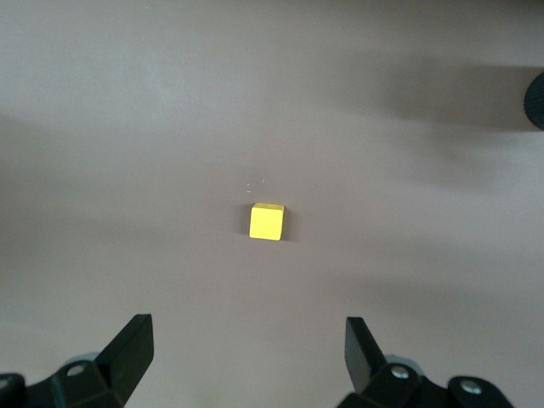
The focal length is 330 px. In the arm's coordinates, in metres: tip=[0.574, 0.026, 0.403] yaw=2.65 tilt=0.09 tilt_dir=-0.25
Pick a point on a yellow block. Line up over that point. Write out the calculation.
Yellow block: at (267, 216)
Spot straight below the gripper: (285, 210)
Error right in the picture ≈ -0.028 m
Error up in the picture ≈ -0.007 m
Picture right, in the arm's axes = (cos(yaw), sin(yaw)) = (cos(2.65), sin(2.65)) = (-0.882, 0.472)
Picture up, in the arm's axes = (-sin(yaw), cos(yaw)) = (-0.472, -0.882)
Move = error right × picture right + error up × picture up = -0.028 × (-0.882, 0.472) + (-0.007) × (-0.472, -0.882) = (0.028, -0.007) m
Goal = tip + move = (0.574, 0.026) + (0.028, -0.007) = (0.602, 0.019) m
Length of the move = √(0.028² + (-0.007)²) = 0.029 m
Lined up before moving (within 0.02 m)? 0.029 ≥ 0.02, so no
